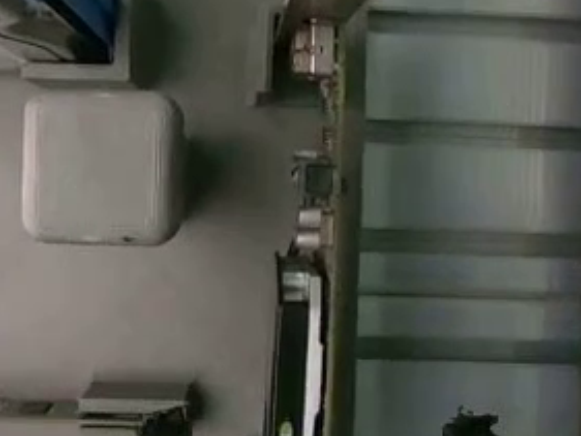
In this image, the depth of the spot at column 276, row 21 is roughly 252 millimeters.
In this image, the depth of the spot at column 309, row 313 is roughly 217 millimeters.
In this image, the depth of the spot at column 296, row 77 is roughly 259 millimeters.
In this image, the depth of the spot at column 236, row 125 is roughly 290 millimeters.
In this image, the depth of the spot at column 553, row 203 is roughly 300 millimeters.
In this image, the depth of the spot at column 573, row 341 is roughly 303 millimeters.
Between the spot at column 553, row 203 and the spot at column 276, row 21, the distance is 125 millimeters.
